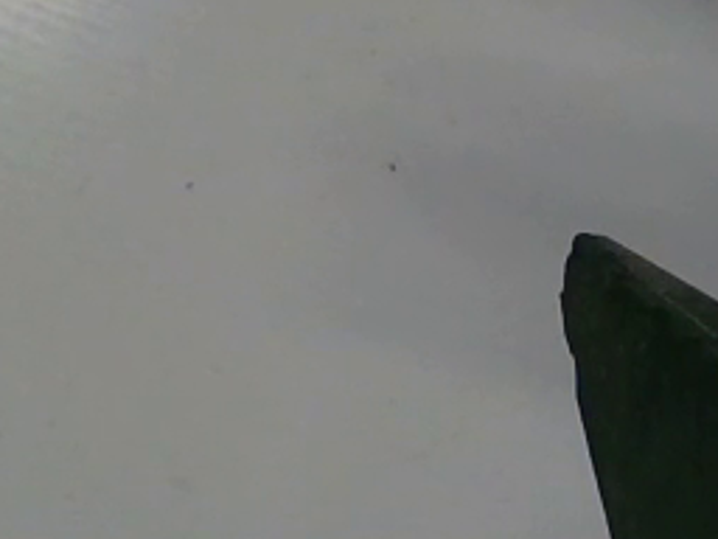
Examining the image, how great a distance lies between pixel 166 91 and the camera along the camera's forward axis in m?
0.303

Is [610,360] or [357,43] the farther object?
[357,43]

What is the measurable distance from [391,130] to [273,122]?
0.033m

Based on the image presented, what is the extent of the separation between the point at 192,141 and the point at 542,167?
0.322ft

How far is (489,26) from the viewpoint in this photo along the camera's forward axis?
28.9 cm

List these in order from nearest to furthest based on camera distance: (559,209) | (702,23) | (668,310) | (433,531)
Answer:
1. (668,310)
2. (702,23)
3. (559,209)
4. (433,531)

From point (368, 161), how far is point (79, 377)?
117 millimetres

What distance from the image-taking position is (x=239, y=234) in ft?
1.055

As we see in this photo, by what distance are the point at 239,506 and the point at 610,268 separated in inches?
10.08

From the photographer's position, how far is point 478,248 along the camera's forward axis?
0.319 meters

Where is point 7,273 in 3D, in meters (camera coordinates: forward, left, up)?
(0.332, 0.107, -0.001)

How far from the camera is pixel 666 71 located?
0.961ft

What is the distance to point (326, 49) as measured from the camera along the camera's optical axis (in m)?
0.294

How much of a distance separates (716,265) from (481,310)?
0.067m

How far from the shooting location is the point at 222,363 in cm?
34.2

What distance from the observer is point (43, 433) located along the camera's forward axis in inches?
14.09

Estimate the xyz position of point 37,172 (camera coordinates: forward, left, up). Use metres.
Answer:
(0.316, 0.094, 0.028)

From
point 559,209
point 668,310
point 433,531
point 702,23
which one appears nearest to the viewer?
point 668,310

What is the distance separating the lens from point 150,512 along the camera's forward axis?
370mm

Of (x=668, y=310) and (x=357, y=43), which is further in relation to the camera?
(x=357, y=43)

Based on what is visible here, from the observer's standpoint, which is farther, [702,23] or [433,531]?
[433,531]

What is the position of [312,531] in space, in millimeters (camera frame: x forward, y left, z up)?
(369, 16, -83)

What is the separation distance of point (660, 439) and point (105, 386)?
0.258m
